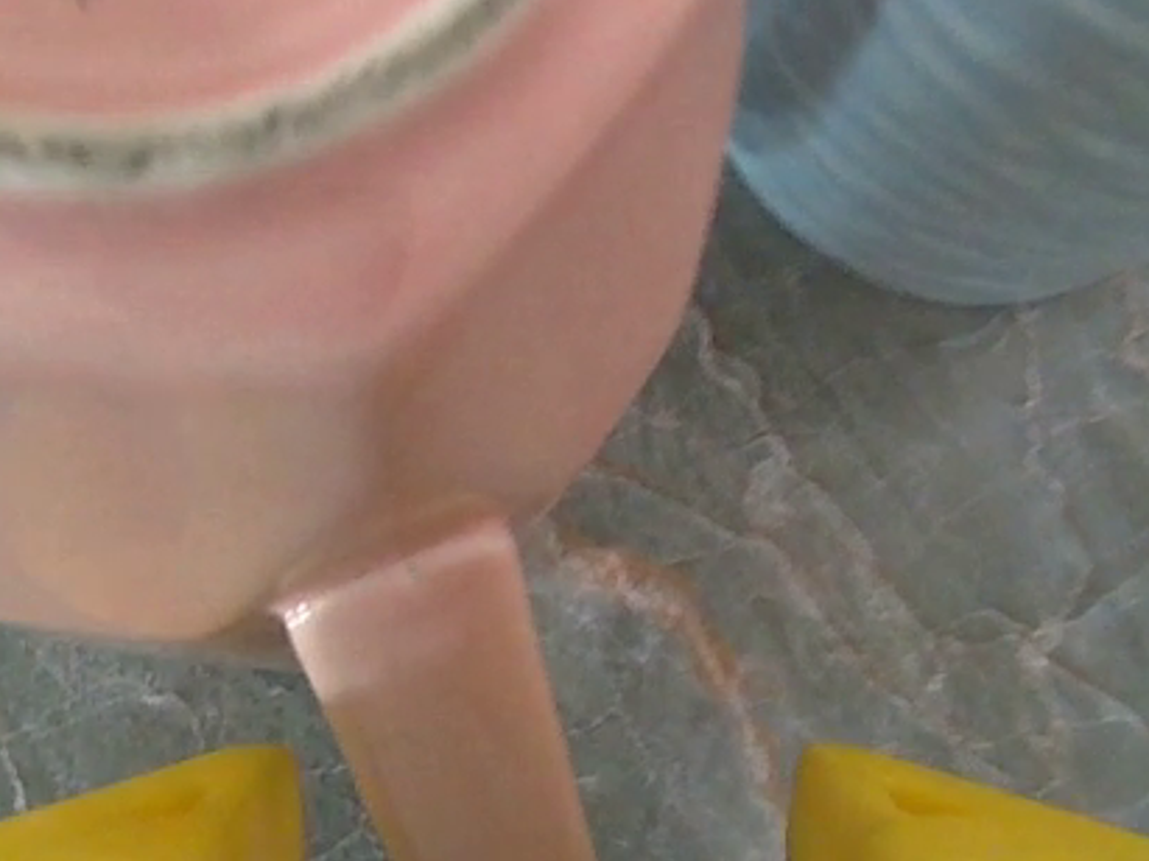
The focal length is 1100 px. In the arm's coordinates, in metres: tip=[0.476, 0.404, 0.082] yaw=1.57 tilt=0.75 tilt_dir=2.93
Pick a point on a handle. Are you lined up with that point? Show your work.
Handle: at (412, 635)
Where the gripper would land if it went straight down: (549, 798)
Gap right in the picture ≈ -0.014 m
Gap up in the picture ≈ 0.012 m
Picture right, in the arm's axes = (cos(yaw), sin(yaw)) = (cos(1.57), sin(1.57)) = (0.001, 1.000)
Picture up, in the arm's axes = (-sin(yaw), cos(yaw)) = (-1.000, 0.001)
Move = gap right × picture right + gap up × picture up = -0.014 × (0.001, 1.000) + 0.012 × (-1.000, 0.001) = (-0.012, -0.014) m
Goal = tip + move = (0.476, 0.404) + (-0.012, -0.014) = (0.464, 0.390) m
Distance to move = √((-0.012)² + (-0.014)²) = 0.018 m
Lined up (within 0.02 m)? 0.018 < 0.02, so yes
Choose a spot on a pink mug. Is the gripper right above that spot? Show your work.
Pink mug: at (183, 132)
Where the gripper would land if it went straight down: (549, 798)
Gap right in the picture ≈ -0.026 m
Gap up in the picture ≈ 0.031 m
Picture right, in the arm's axes = (cos(yaw), sin(yaw)) = (cos(1.57), sin(1.57)) = (0.001, 1.000)
Picture up, in the arm's axes = (-sin(yaw), cos(yaw)) = (-1.000, 0.001)
Move = gap right × picture right + gap up × picture up = -0.026 × (0.001, 1.000) + 0.031 × (-1.000, 0.001) = (-0.031, -0.026) m
Goal = tip + move = (0.476, 0.404) + (-0.031, -0.026) = (0.445, 0.378) m
Distance to move = √((-0.031)² + (-0.026)²) = 0.040 m
Lined up (within 0.02 m)? 0.040 ≥ 0.02, so no
